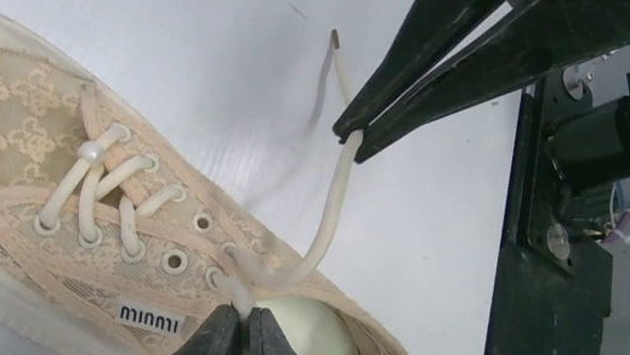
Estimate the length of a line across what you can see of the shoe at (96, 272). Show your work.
Real span ~ 9.1 cm
Edges: (41, 343), (184, 162)
Apparent span = sqrt((184 - 41)**2 + (343 - 162)**2) = 231 px
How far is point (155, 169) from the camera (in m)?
0.21
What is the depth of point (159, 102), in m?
0.27
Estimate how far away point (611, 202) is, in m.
0.45
